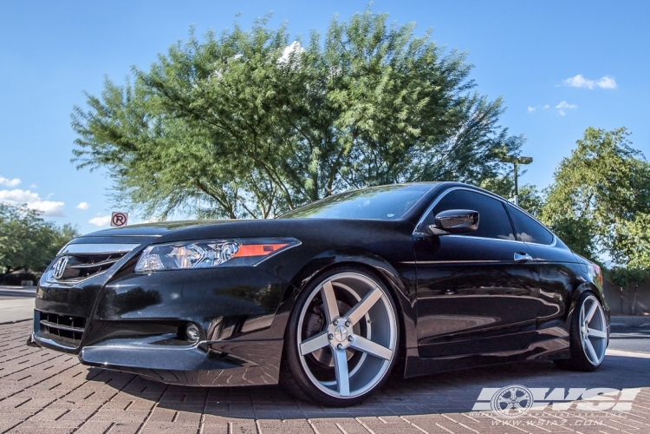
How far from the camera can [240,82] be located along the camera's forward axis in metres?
17.1

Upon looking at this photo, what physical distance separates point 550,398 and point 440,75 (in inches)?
614

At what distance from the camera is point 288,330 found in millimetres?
3088

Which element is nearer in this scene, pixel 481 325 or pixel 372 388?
pixel 372 388

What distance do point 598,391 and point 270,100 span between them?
1416 centimetres

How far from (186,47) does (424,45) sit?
7.13 metres

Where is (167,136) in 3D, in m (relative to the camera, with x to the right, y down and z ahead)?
(-4.96, -2.53, 19.28)

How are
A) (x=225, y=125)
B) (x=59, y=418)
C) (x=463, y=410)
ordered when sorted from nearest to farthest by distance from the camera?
(x=59, y=418)
(x=463, y=410)
(x=225, y=125)

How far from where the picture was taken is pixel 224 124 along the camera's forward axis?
1756 centimetres

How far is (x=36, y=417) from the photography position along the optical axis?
287cm

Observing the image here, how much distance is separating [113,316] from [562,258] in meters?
3.59

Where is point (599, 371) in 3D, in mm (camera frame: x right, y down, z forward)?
(2356, 1321, 5254)

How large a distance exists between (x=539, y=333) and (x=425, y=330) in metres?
1.37

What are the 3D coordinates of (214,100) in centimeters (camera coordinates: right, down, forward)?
(-309, -326, 1711)

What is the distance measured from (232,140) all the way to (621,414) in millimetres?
15374

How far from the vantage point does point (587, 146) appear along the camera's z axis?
29594 mm

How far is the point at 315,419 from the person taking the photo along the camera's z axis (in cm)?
298

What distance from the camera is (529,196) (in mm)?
26312

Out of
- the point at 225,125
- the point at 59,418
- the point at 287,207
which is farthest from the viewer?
the point at 287,207

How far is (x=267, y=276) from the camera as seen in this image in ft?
10.0

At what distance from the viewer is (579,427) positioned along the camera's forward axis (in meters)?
3.09

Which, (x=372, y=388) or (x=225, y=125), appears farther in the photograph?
(x=225, y=125)

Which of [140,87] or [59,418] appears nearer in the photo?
[59,418]
